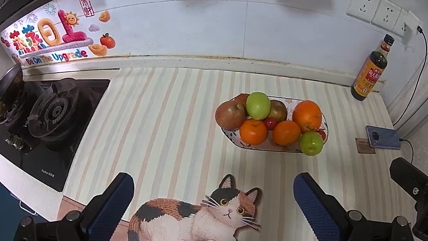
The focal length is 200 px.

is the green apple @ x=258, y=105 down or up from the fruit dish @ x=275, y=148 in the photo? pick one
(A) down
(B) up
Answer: B
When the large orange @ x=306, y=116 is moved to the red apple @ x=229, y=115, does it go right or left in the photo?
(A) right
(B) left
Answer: B
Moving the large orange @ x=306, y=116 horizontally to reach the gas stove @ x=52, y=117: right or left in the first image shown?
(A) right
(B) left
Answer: B
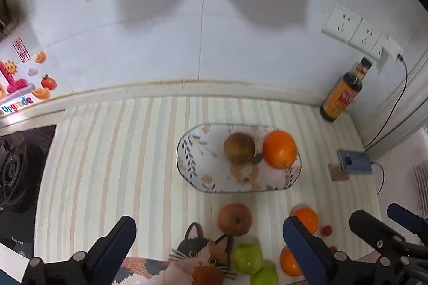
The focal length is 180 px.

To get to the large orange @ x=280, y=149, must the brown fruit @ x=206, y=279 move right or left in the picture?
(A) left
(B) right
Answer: B
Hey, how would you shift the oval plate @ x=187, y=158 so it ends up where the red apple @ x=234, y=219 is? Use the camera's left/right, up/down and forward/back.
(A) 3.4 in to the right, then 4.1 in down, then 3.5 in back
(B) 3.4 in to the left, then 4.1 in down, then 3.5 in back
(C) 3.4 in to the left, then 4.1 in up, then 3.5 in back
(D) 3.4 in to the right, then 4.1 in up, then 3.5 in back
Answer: A
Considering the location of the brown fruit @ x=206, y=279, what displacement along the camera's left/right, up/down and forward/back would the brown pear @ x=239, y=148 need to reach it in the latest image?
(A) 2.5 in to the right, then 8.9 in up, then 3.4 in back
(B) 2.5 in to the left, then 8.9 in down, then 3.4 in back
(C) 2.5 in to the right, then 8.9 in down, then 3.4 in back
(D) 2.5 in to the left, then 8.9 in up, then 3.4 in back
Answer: B
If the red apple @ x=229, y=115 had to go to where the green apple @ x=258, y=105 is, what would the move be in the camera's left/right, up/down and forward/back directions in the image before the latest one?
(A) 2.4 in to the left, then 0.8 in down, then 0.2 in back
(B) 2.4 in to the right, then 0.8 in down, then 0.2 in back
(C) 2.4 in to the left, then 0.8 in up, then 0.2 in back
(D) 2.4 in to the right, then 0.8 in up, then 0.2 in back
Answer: D
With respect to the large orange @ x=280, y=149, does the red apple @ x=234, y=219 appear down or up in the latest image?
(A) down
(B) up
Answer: A
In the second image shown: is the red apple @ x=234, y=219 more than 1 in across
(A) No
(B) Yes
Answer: B
